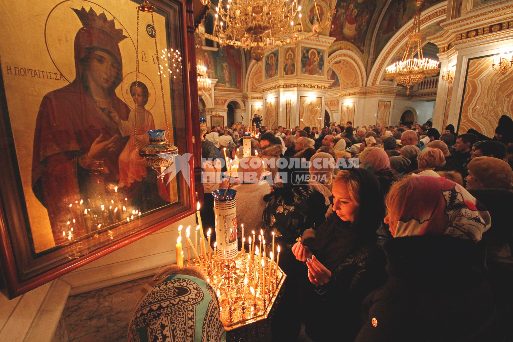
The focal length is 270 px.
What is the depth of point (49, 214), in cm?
94.7
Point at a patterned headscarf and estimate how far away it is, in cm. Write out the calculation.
Pixel: (440, 210)
Edge pixels: (404, 203), (491, 220)
Span in pixels = √((491 − 404)² + (220 − 203)²) = 89 px
Real span ≈ 27.0 cm
Depth = focal length × real span ÷ span in pixels = 270 × 27.0 ÷ 89 = 81.9 cm
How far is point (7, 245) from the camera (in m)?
0.837
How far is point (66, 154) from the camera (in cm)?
97.8
